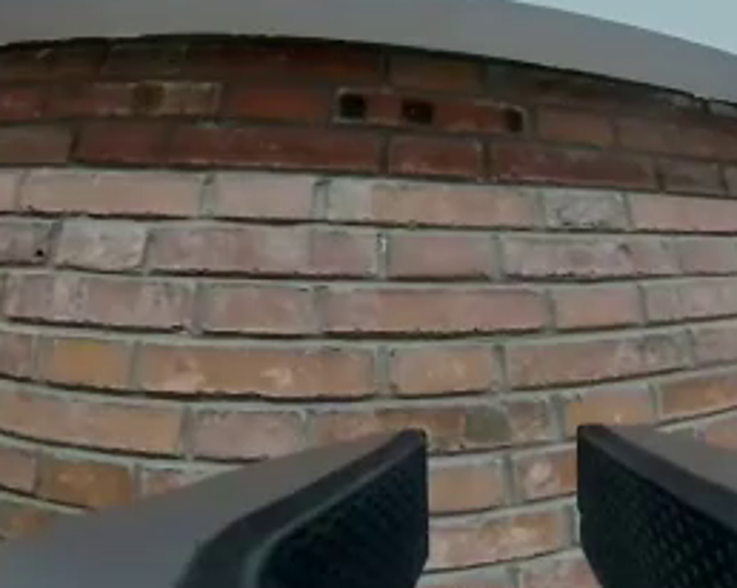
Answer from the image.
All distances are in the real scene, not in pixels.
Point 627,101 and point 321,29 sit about 413mm from each other.
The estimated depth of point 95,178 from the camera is 475mm.
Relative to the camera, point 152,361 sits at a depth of 442mm.
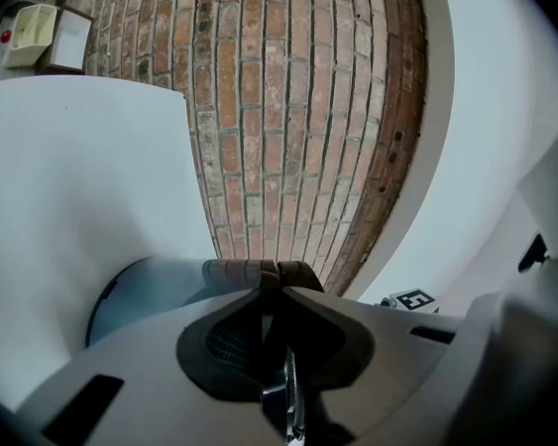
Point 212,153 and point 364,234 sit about 653mm from each other.
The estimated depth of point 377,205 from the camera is 529mm.
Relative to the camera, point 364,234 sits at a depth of 612mm.
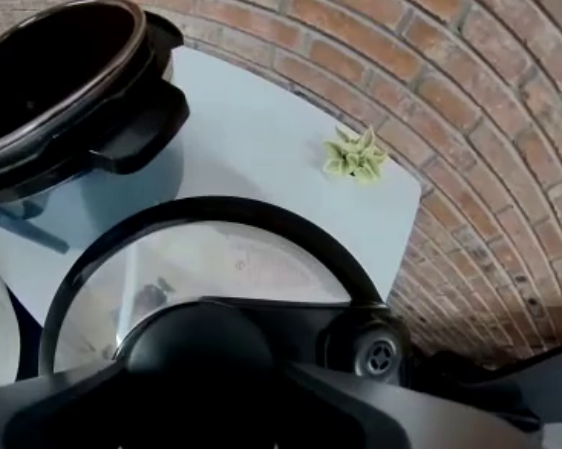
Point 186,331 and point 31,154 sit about 135mm from each other.
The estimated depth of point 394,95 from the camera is 390mm.
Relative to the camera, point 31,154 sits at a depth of 80mm.
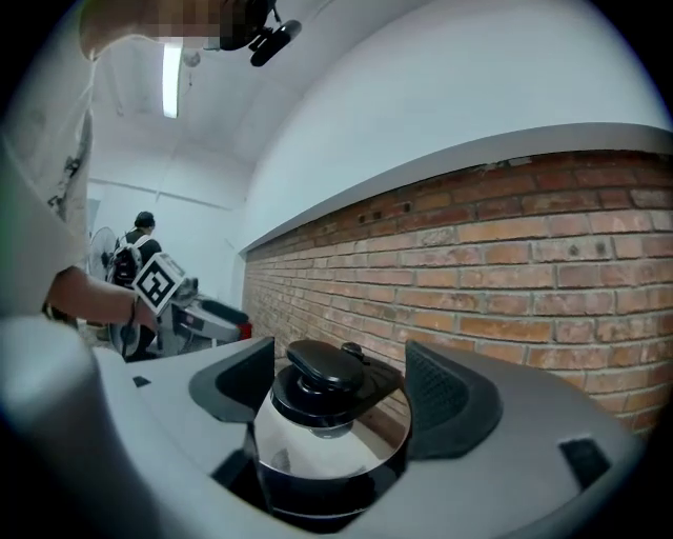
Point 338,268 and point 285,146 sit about 1343mm from each other.
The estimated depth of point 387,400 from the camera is 398mm.
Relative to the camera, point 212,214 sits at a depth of 2257mm.
